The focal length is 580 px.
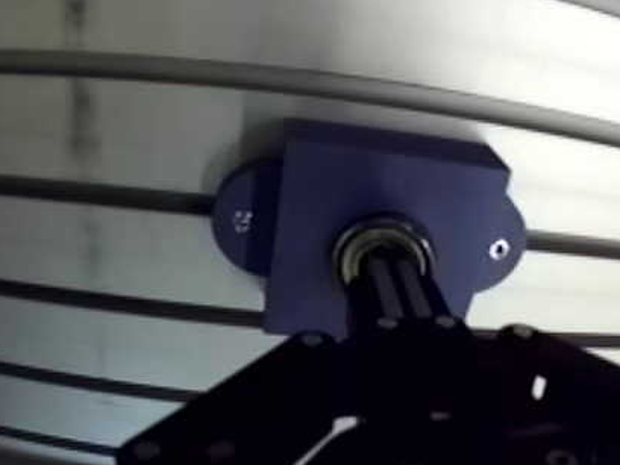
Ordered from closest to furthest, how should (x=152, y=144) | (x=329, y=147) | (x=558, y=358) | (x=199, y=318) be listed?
(x=558, y=358) < (x=329, y=147) < (x=152, y=144) < (x=199, y=318)

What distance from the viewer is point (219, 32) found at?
0.183 metres

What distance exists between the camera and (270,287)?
202mm

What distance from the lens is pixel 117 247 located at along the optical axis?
22.0 cm

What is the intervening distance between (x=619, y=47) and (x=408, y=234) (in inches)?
4.27

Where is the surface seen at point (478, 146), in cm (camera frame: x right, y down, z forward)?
(6.0, -3.0, 19.9)

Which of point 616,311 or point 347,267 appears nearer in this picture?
point 347,267

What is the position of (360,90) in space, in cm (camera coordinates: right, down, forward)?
(1.8, -5.0, 19.8)

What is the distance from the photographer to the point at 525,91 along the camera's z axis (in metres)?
0.195

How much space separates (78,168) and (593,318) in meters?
0.231

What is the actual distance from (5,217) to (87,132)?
0.054 m

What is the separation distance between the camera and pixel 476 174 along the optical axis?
0.185 metres

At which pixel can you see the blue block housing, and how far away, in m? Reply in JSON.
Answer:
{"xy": [323, 209], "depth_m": 0.188}

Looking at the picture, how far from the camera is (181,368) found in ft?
0.824

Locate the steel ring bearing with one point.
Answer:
(361,244)

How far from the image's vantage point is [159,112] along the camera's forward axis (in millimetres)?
195

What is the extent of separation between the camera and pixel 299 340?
130 mm

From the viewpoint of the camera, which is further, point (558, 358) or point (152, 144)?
point (152, 144)
